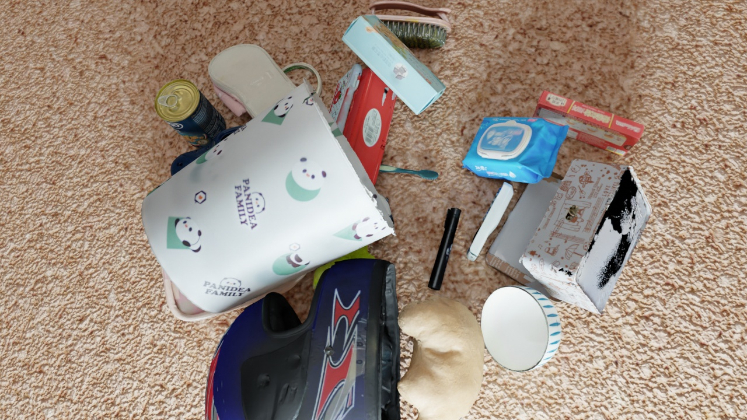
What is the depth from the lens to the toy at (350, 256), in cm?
83.3
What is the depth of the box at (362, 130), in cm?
87.7
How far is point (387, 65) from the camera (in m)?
0.830
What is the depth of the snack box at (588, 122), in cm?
81.8
